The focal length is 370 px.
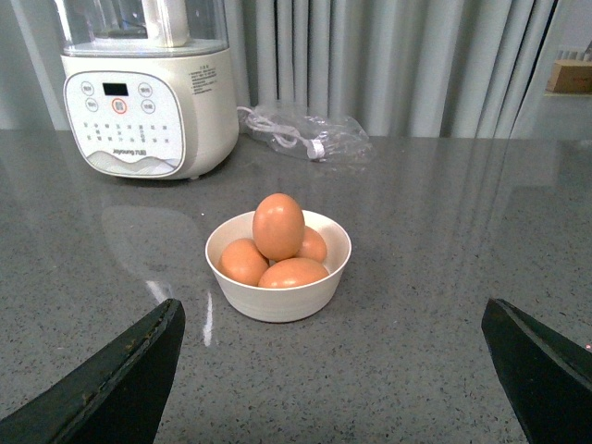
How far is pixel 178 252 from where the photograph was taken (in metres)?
0.377

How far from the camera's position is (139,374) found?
0.251ft

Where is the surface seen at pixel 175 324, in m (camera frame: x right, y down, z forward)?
(-0.031, 0.025, 0.094)

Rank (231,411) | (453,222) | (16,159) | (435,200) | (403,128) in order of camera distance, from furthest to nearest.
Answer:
(403,128)
(16,159)
(435,200)
(453,222)
(231,411)

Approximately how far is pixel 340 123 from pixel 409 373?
43.7cm

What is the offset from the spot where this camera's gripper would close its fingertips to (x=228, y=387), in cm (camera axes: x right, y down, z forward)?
(-5.3, 8.4, 14.2)

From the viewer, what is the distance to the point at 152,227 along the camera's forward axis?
418 millimetres

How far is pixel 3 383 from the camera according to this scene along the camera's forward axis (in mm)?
244

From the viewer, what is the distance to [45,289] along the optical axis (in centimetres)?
32.5

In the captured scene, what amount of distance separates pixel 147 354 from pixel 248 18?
0.681 meters

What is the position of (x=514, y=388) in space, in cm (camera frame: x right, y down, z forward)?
(5.3, 3.9, 8.8)

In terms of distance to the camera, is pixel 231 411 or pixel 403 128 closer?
pixel 231 411

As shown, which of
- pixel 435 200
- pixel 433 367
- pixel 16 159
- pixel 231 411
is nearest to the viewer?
pixel 231 411

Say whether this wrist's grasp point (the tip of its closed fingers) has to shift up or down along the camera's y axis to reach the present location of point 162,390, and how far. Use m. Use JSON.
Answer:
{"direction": "down", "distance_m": 0.017}

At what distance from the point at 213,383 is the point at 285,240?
0.114 metres

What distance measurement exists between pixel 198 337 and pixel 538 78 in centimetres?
71.9

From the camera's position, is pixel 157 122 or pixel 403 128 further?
pixel 403 128

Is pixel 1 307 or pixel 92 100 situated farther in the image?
pixel 92 100

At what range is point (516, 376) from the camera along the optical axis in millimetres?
87

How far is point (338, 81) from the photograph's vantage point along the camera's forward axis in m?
0.669

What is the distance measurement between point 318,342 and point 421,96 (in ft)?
1.908

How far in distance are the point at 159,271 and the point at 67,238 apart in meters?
0.133

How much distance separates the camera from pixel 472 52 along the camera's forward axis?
0.646m

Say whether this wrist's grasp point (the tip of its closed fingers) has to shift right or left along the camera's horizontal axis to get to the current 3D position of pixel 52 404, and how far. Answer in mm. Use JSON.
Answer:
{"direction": "left", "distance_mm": 49}

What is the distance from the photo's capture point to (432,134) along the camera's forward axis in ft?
2.373

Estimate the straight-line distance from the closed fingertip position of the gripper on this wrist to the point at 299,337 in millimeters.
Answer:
190

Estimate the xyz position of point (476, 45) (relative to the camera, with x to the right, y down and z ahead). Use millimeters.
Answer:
(313, -315, 635)
